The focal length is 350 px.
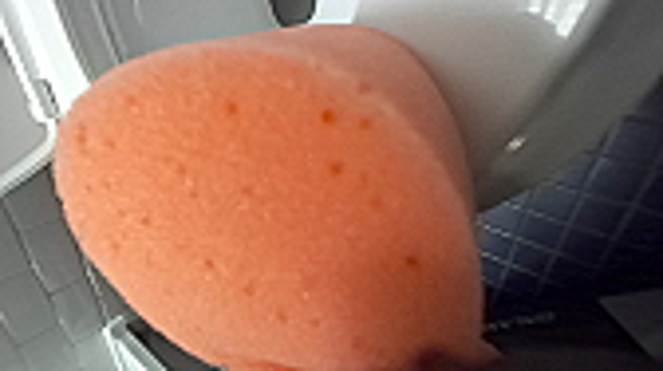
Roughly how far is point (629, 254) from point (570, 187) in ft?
0.328

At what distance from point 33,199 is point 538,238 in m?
0.866

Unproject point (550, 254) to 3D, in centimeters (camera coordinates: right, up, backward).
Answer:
(31.2, -9.0, -46.7)

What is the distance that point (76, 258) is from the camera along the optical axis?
743 mm

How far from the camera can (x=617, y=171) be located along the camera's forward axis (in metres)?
0.394

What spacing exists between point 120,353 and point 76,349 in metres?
0.094

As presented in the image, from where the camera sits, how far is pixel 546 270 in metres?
0.476

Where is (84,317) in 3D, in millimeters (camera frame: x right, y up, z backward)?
(-556, -303, -802)

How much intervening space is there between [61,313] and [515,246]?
915mm

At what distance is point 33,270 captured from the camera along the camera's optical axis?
0.686 m

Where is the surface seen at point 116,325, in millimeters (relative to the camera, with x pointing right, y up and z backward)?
(-514, -343, -857)

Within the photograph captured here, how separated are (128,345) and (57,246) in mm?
289

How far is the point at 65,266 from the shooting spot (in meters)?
0.733

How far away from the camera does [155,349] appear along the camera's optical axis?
32.98 inches

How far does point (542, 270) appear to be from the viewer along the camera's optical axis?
47.9 cm

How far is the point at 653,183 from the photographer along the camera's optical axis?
0.374m

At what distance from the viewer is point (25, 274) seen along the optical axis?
67.8cm
